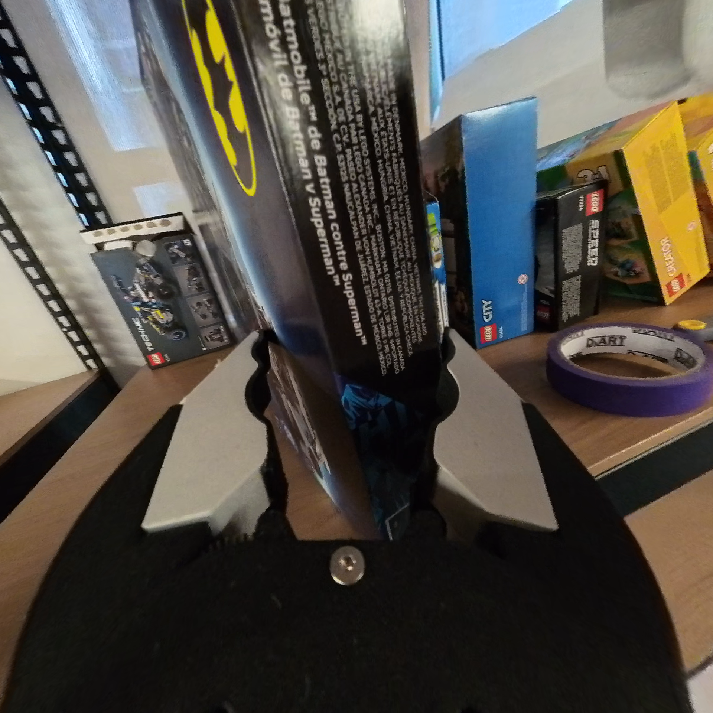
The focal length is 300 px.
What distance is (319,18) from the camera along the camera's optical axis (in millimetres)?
66

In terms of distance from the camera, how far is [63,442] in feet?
1.427

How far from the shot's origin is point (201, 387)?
3.74 inches

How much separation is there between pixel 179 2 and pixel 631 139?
13.86 inches

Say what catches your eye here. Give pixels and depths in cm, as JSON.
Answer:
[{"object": "yellow box", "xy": [663, 204], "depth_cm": 28.9}, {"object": "wooden shelf", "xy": [513, 370], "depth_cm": 28.6}, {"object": "blue box", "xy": [497, 224], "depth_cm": 29.0}, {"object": "grey box", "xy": [162, 297], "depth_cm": 47.5}, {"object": "tall black toy box", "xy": [328, 216], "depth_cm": 8.0}, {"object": "small black box", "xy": [571, 258], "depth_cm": 30.4}]

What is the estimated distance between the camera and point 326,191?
78mm

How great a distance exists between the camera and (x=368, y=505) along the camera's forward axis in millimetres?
120

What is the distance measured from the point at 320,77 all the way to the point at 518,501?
0.105 meters

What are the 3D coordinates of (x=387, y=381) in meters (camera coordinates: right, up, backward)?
(0.011, -0.009, -0.106)

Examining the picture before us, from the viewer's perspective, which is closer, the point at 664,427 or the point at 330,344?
the point at 330,344

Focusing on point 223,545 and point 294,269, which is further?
point 294,269

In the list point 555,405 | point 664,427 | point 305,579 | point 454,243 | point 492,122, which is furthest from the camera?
point 454,243

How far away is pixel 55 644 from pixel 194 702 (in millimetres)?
26

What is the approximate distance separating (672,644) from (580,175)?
0.391 m

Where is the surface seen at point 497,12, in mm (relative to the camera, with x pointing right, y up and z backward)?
(301, 734, -639)

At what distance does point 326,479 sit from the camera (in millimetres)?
168

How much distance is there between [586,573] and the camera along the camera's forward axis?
0.171 feet

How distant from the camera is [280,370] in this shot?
0.153 m
